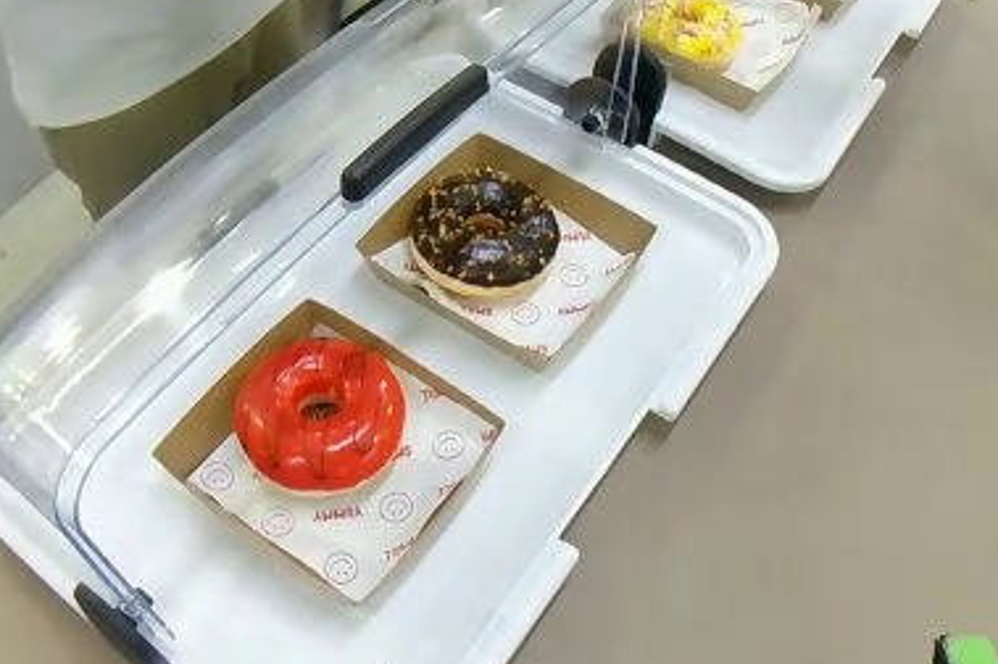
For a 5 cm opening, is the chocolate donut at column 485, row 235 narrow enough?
No
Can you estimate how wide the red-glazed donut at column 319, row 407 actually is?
9 cm
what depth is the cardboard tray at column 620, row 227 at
61 cm
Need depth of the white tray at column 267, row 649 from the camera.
45 cm
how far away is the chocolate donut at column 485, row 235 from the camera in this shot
58 cm
